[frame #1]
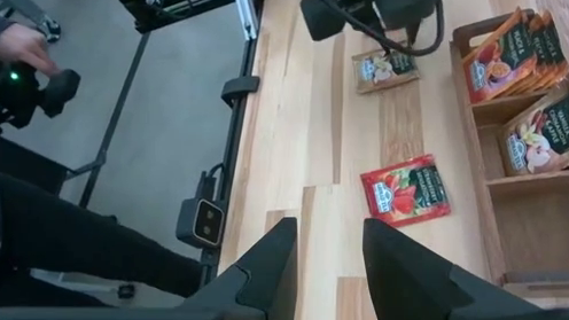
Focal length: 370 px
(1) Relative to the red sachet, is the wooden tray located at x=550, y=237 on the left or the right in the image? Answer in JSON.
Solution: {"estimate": "right"}
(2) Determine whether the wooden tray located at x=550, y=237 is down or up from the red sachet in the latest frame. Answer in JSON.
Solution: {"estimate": "down"}
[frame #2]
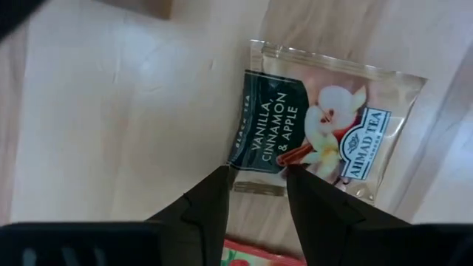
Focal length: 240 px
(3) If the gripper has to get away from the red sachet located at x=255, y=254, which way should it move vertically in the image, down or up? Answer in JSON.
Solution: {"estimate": "up"}
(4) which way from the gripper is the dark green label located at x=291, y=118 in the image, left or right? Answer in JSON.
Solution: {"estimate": "right"}
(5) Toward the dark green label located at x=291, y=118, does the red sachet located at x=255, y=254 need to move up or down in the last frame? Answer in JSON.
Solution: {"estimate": "up"}
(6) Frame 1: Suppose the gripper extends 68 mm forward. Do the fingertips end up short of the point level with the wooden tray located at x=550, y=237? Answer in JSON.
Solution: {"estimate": true}
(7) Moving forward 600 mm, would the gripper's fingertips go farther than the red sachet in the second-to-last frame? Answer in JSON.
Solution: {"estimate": true}
